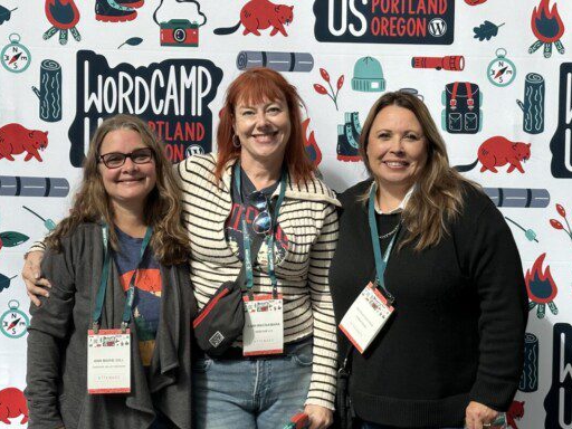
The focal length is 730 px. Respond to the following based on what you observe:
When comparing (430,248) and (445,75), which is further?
(445,75)

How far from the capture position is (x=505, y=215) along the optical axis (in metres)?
2.57

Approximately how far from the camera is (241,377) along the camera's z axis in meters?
1.99

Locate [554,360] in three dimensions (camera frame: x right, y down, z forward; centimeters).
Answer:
(97, 53, 261)

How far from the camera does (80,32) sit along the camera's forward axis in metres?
2.50

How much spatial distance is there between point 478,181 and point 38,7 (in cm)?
163

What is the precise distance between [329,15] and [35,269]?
1287 mm

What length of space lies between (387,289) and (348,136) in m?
0.83

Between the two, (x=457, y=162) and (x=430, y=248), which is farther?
(x=457, y=162)

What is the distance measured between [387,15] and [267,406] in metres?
1.38

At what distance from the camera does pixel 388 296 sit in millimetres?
1852

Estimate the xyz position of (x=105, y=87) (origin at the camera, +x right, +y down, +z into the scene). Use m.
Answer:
(-0.62, -0.44, 2.52)

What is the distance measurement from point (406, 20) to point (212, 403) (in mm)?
1435

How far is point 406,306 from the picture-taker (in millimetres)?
1834

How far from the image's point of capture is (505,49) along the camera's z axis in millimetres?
2499

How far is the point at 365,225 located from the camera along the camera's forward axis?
1975 mm

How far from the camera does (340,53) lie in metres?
2.51

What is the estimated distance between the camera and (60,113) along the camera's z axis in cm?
253

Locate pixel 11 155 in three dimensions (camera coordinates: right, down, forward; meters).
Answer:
(-0.95, -0.20, 2.53)

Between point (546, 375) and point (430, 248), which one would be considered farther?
point (546, 375)

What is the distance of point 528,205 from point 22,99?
1.80 metres
